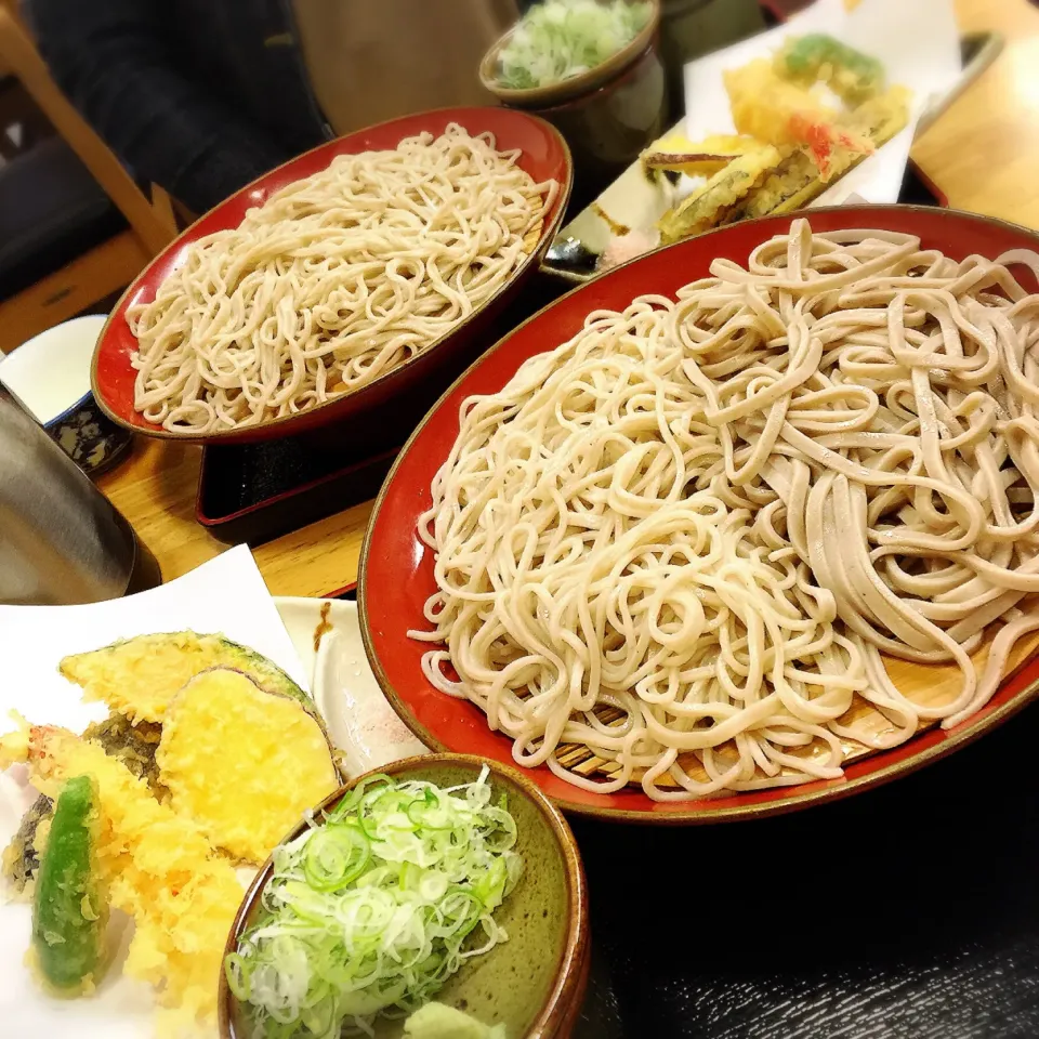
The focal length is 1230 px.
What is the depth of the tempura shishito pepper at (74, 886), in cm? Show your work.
Edges: (69, 778), (69, 996)
Physical size ~ 6.9 cm
Size in pixels = 996 - 778 = 218 px
Depth = focal length * physical size / size in pixels = 1230 * 6.9 / 218 = 38.9 cm
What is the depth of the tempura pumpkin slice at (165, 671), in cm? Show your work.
Edges: (60, 663), (314, 712)
Physical size ~ 9.7 cm
Size in pixels = sqrt((314 - 60)**2 + (712 - 663)**2) = 259 px
Depth = focal length * physical size / size in pixels = 1230 * 9.7 / 259 = 46.1 cm
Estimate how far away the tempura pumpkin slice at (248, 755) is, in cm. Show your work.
Edges: (177, 694), (302, 819)
Physical size ~ 6.0 cm
Size in pixels = sqrt((302 - 177)**2 + (819 - 694)**2) = 177 px
Depth = focal length * physical size / size in pixels = 1230 * 6.0 / 177 = 41.7 cm
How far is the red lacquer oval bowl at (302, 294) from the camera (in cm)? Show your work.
Edges: (105, 412), (559, 131)
Physical size ~ 27.0 cm
Size in pixels = sqrt((559 - 105)**2 + (412 - 131)**2) = 534 px
Depth = focal length * physical size / size in pixels = 1230 * 27.0 / 534 = 62.2 cm
